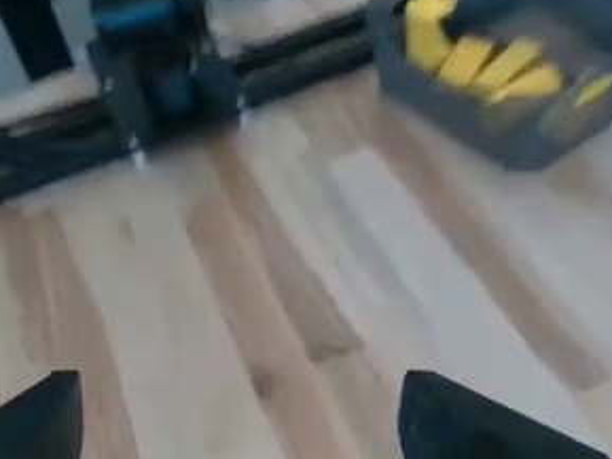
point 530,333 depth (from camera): 484 mm.
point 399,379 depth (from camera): 466 mm.
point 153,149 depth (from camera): 652 mm.
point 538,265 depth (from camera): 521 mm.
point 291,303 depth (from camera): 517 mm.
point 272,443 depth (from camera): 439 mm.
